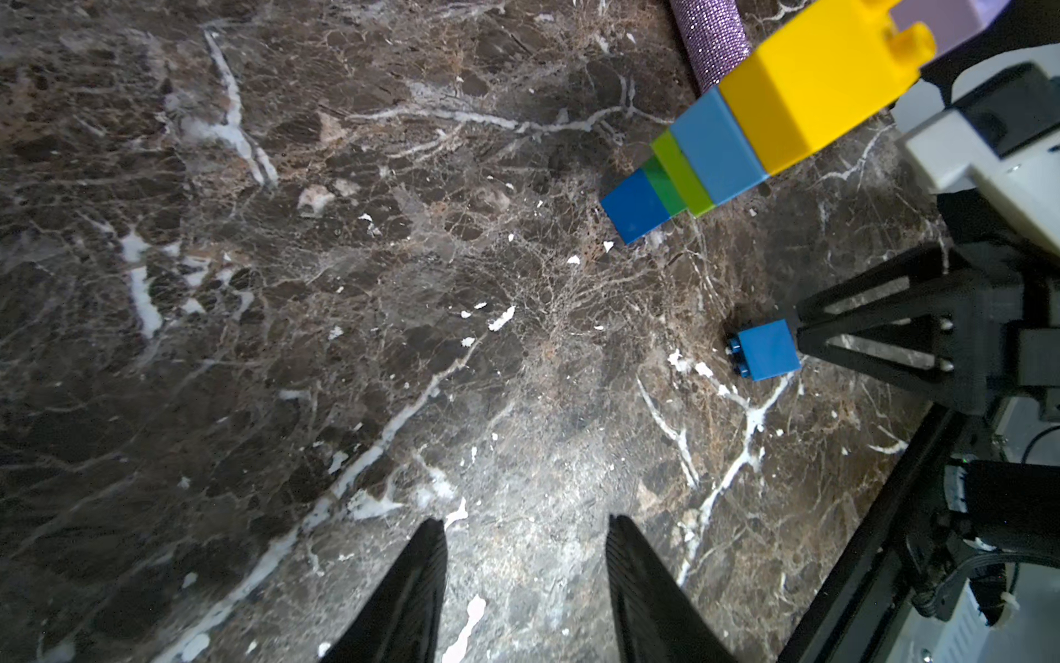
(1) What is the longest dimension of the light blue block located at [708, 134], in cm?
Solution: 3.1 centimeters
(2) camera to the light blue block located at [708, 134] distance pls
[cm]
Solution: 12.1 centimeters
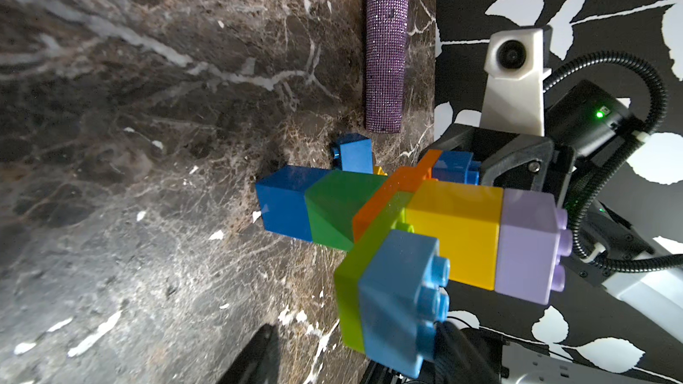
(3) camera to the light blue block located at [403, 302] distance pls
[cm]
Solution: 8.6 centimeters
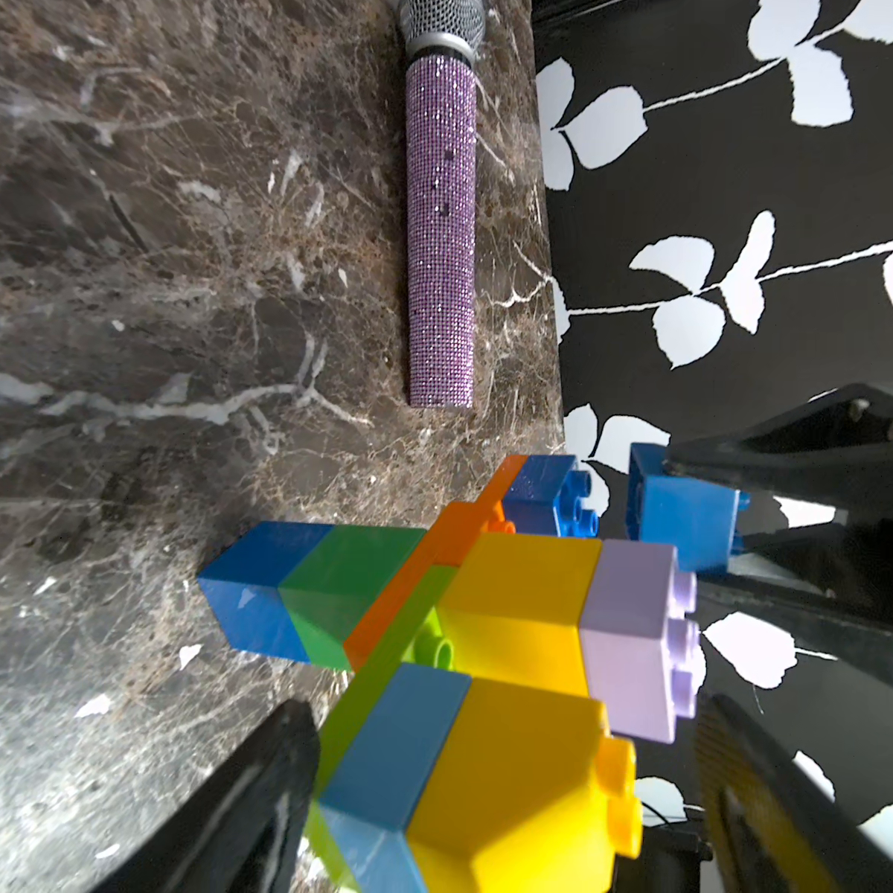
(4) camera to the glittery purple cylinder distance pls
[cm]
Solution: 27.6 centimeters
